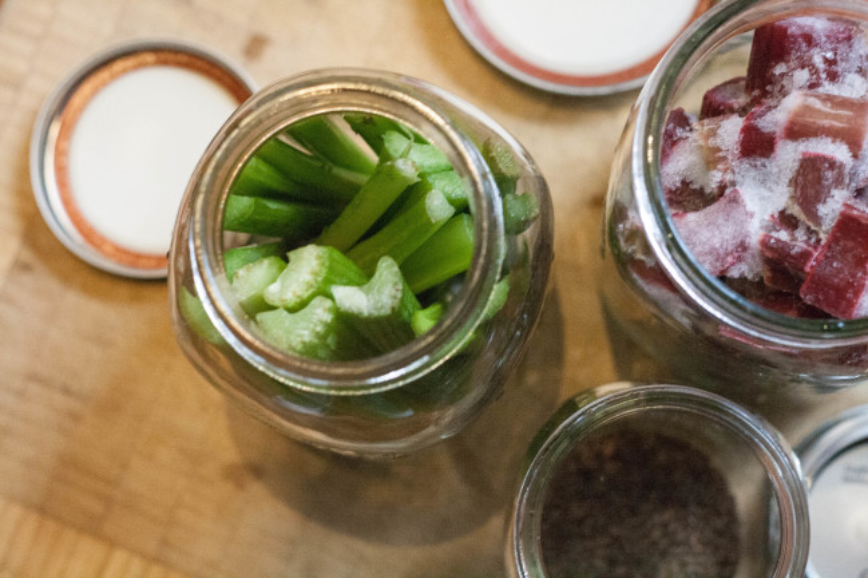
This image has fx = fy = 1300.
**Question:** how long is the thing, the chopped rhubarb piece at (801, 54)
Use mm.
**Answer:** It's about 31 millimeters long.

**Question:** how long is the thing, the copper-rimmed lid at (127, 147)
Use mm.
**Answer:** It's about 77 millimeters long.

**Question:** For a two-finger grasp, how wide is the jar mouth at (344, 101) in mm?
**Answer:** It measures about 81 millimeters.

